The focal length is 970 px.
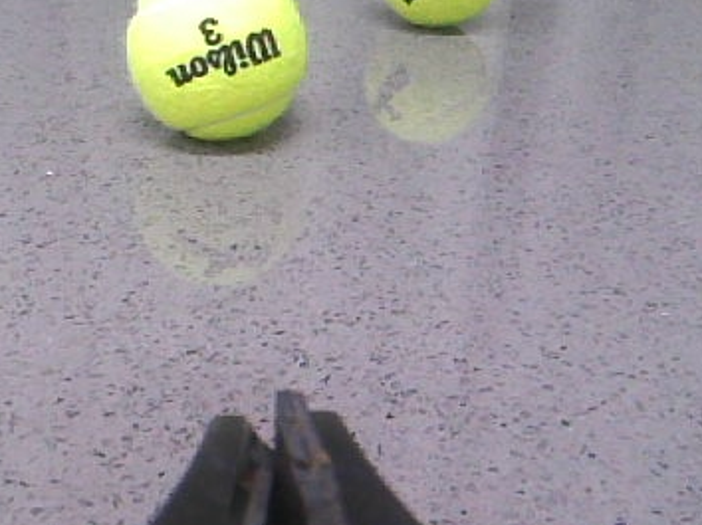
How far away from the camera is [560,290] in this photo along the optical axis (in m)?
0.29

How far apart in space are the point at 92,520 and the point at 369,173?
19.2cm

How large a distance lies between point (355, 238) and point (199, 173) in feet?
0.24

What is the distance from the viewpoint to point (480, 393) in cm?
24.3

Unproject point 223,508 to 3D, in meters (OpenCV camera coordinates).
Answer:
(-0.012, 0.024, 0.094)

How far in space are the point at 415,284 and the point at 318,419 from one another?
17.3cm

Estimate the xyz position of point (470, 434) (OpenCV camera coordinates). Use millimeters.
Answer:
(28, 40, 229)

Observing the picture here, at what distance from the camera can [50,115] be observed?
391 millimetres

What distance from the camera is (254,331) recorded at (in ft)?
0.85

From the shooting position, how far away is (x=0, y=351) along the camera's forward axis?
0.24m

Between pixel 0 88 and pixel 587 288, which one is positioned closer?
pixel 587 288

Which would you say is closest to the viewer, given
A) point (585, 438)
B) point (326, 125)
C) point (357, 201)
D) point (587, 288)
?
point (585, 438)

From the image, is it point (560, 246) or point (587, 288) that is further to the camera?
point (560, 246)

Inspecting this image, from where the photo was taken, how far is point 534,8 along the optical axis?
1.892 ft

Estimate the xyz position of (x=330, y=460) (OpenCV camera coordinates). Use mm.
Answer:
(-2, 21, 103)

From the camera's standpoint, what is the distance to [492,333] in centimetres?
26.6

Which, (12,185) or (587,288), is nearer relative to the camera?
(587,288)

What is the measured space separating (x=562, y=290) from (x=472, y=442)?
3.11 inches

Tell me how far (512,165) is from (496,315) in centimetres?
10.9

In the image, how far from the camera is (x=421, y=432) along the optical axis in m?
0.23

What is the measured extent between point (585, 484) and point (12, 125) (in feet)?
0.88

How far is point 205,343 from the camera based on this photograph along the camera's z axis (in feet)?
0.83

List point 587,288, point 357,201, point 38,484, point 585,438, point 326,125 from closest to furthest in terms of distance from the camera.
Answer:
point 38,484 → point 585,438 → point 587,288 → point 357,201 → point 326,125
